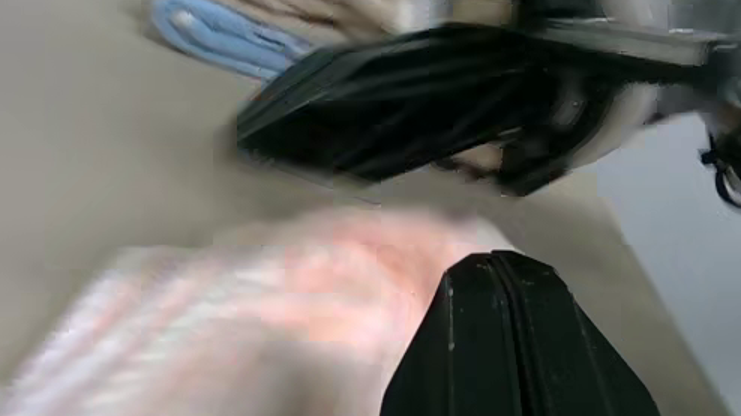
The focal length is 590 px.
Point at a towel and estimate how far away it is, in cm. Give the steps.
Pixel: (194, 24)
Edges: (216, 63), (236, 11)
Size in the image = √((236 - 216)² + (63 - 11)²) = 56 px
True size ≈ 3.5 cm
Depth = focal length × true size / size in the image = 590 × 3.5 / 56 = 36.9 cm
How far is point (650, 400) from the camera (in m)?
0.067
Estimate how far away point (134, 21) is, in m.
0.403
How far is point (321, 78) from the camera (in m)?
0.134
